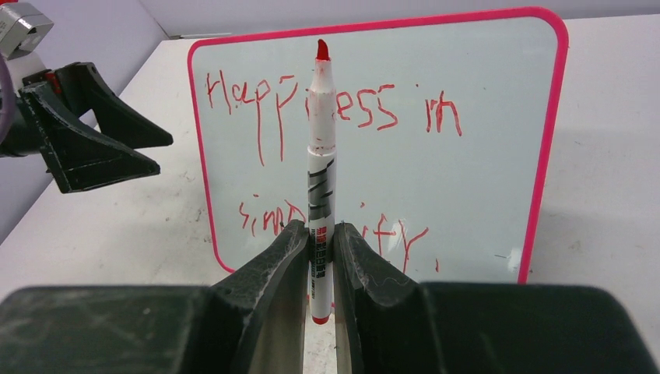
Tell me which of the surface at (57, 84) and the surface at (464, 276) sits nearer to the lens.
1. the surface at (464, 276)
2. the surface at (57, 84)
1
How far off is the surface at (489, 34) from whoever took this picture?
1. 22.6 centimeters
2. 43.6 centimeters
1
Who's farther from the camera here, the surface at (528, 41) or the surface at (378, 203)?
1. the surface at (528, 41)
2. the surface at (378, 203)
2
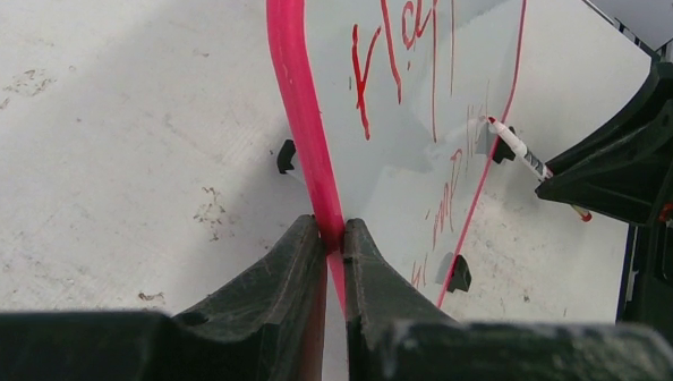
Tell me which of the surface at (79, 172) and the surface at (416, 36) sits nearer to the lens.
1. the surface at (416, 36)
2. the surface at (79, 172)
1
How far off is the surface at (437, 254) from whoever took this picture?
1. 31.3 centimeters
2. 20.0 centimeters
1
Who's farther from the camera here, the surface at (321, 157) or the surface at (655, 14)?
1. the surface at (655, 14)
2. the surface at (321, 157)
1
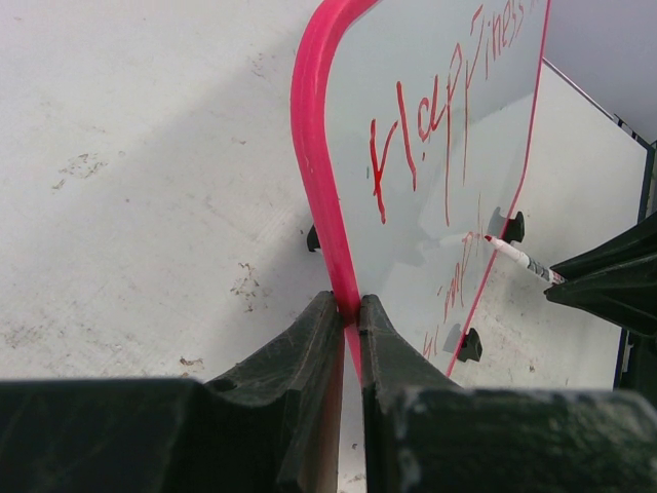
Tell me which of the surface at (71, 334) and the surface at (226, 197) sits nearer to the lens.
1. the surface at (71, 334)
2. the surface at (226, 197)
1
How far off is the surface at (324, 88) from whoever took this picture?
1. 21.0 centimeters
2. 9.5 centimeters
2
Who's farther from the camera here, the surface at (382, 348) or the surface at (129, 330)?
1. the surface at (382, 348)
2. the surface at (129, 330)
2
